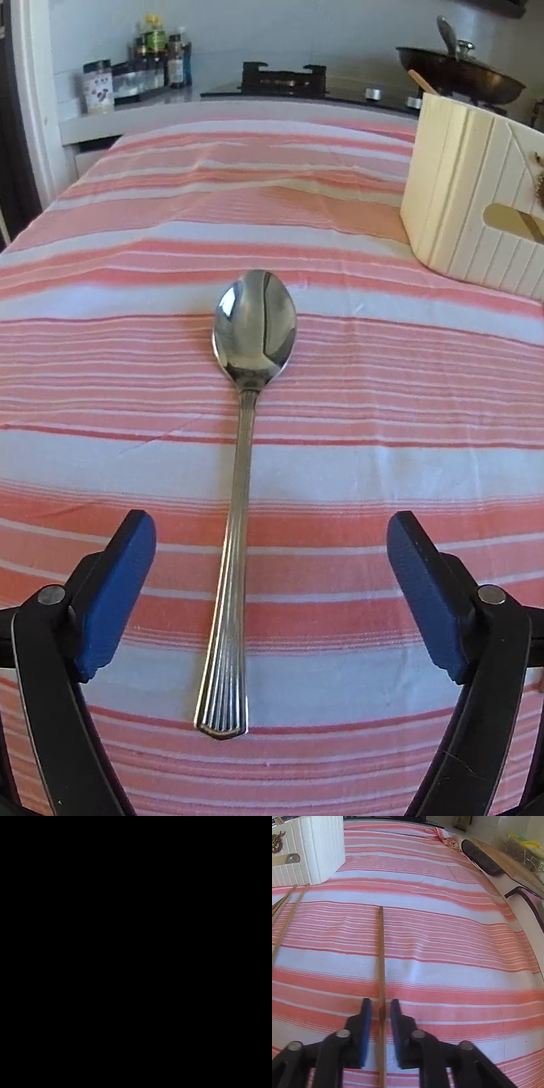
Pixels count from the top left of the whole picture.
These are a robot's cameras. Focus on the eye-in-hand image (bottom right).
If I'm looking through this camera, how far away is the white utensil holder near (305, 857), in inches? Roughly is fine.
7
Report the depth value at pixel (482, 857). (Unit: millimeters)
340
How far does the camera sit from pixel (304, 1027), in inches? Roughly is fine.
4
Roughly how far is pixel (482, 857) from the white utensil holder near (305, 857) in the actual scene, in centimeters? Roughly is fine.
41
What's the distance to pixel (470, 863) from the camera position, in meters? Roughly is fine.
0.40
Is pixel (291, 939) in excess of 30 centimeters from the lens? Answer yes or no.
no
